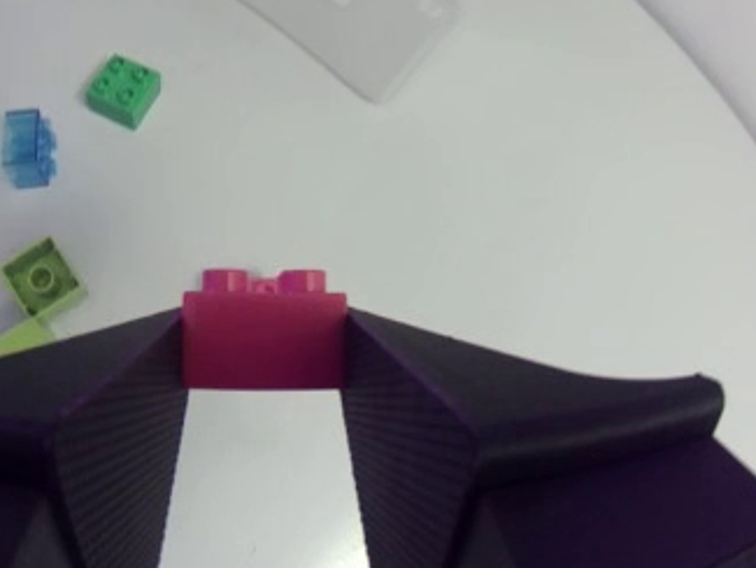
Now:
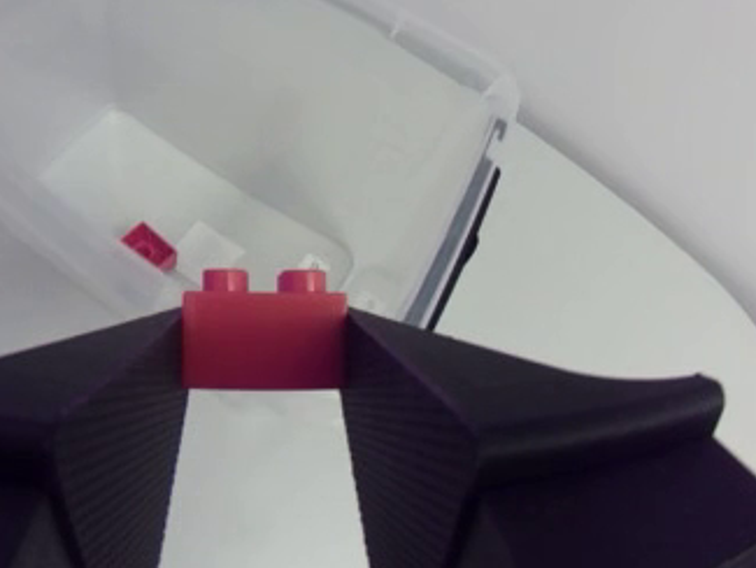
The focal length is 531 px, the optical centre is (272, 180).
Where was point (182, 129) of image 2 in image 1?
out of view
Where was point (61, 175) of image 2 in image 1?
out of view
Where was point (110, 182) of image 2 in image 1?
out of view
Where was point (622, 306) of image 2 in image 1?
[681, 124]
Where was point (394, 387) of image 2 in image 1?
on the gripper
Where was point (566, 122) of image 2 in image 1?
out of view
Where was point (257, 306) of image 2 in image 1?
on the gripper
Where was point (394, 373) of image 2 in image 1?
on the gripper
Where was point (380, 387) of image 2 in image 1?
on the gripper
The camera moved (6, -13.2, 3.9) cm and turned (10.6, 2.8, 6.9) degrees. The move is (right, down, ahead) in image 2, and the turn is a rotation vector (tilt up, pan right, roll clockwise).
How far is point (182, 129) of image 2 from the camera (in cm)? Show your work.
Same point in image 1: out of view, so can't triangulate
Depth by eye ≈ 38.5 cm
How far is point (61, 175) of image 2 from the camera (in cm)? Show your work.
Same point in image 1: out of view, so can't triangulate
Depth by eye ≈ 37.2 cm
